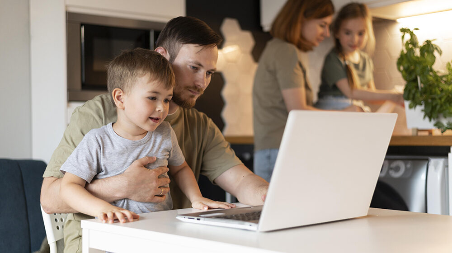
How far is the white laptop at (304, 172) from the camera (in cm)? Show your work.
Opposite edges: (176, 216), (397, 116)
True span ~ 40.6 cm
Apparent span = sqrt((397 - 176)**2 + (216 - 116)**2) = 243 px
Focal length ~ 490 px
Distance from the camera = focal length * true span / apparent span = 490 * 40.6 / 243 = 81.9 cm
